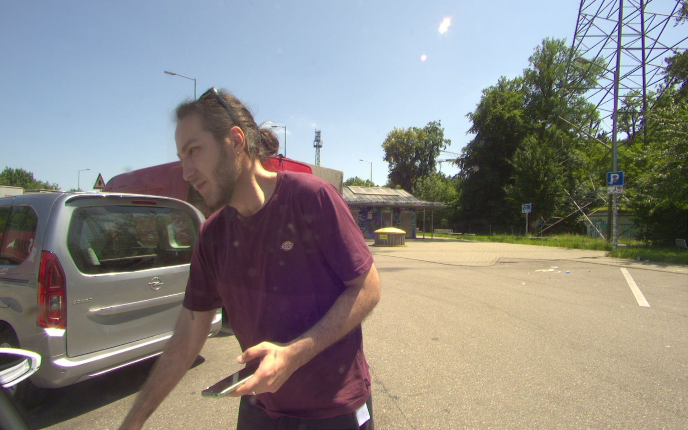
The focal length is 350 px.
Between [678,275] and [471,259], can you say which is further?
[471,259]

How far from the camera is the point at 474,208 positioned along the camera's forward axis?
186ft

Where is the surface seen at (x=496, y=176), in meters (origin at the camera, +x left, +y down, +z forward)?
(-21.03, -6.04, 48.55)

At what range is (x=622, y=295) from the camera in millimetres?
7447

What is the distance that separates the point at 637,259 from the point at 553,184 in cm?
1797

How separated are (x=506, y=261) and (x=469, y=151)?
1641 inches

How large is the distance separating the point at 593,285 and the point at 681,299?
1757 millimetres

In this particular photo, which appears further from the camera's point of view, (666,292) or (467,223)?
(467,223)

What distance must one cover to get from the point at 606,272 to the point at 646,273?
122 centimetres

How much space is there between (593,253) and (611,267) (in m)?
5.67

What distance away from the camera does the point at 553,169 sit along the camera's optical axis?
104 feet

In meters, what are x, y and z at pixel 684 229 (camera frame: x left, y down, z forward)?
(-23.24, 0.50, 24.00)

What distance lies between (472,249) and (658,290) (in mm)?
11796

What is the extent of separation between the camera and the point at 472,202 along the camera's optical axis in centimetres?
5268

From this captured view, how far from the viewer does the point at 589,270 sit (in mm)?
11570

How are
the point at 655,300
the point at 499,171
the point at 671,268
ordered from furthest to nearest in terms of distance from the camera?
the point at 499,171 > the point at 671,268 > the point at 655,300

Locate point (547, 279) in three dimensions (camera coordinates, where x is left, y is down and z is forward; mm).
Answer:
(-5583, 1526, 9683)

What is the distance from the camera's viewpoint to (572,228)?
49493mm

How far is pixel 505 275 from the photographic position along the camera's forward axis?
10.6 m

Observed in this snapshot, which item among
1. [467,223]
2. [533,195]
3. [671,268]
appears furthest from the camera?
[467,223]

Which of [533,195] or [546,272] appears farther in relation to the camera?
[533,195]

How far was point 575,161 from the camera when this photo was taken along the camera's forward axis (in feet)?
157

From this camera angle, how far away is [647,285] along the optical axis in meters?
8.73
